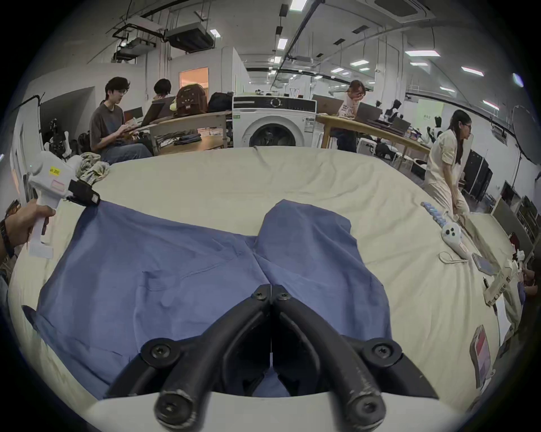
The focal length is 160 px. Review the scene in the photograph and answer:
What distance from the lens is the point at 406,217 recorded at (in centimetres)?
31.8

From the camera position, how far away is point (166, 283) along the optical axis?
0.173m

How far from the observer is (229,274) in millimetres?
195

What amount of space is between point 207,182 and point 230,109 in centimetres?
93.0

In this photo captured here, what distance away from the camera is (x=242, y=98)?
0.832m

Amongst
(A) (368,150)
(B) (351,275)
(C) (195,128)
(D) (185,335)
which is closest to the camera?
(D) (185,335)

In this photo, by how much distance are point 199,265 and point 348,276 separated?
0.201 meters

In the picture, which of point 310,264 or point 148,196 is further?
point 148,196

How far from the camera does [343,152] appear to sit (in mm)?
718

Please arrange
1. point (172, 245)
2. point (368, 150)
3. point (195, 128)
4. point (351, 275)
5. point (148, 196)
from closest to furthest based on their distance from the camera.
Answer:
1. point (351, 275)
2. point (172, 245)
3. point (148, 196)
4. point (195, 128)
5. point (368, 150)

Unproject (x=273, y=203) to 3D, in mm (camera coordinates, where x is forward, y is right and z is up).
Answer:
(328, 7, 26)

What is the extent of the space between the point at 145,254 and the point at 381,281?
371 mm

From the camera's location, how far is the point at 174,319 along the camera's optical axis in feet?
0.461

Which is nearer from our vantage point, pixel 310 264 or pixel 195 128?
pixel 310 264

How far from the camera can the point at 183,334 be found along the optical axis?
129mm

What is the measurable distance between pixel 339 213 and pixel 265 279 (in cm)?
21.1

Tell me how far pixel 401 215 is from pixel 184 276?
483 millimetres

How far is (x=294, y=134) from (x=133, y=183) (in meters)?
0.989

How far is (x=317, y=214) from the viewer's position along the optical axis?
0.273 metres

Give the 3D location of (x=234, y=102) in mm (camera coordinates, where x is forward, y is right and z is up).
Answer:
(843, -231, 729)

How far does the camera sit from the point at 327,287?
0.588 feet

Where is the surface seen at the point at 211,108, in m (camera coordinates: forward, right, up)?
(0.958, -0.436, 0.795)

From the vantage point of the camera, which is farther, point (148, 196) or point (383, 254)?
point (148, 196)
